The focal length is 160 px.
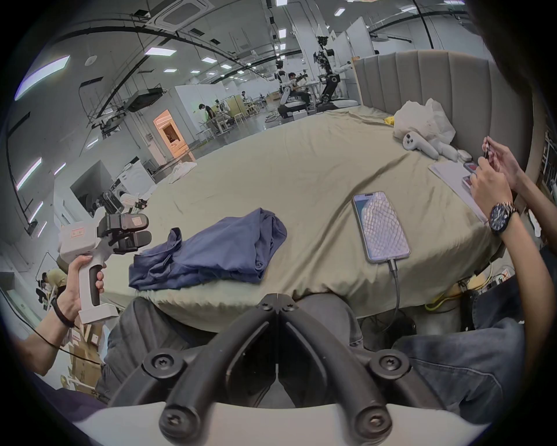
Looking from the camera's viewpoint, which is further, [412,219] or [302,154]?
[302,154]

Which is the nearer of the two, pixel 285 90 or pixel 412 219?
pixel 412 219

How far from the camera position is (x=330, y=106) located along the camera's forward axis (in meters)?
2.071

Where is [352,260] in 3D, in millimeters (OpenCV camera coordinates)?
(113, 57, 232)

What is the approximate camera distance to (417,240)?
20.6cm

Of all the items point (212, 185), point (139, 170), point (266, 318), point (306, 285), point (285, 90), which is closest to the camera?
point (266, 318)

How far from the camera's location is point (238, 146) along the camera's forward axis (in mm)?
920

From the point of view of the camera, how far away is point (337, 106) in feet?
6.682

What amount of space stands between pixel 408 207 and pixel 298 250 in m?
0.232

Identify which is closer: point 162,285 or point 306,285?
point 306,285

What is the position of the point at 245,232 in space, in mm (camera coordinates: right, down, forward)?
(-58, 17, 288)

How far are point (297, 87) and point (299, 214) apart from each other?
4.211 metres

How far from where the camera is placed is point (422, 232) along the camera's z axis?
0.692ft

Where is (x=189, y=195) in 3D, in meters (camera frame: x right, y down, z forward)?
(-0.386, -0.119, 0.641)

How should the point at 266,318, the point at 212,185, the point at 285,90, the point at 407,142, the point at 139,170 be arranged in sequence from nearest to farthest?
the point at 266,318 < the point at 407,142 < the point at 212,185 < the point at 139,170 < the point at 285,90

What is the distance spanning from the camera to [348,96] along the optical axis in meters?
3.117

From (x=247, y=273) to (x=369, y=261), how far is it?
0.191m

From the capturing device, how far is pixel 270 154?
636 millimetres

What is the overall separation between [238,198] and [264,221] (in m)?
0.197

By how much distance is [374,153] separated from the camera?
41.0 cm

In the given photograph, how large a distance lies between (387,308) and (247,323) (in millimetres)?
273

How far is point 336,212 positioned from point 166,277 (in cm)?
39.1

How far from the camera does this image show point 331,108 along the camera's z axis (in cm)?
209.6
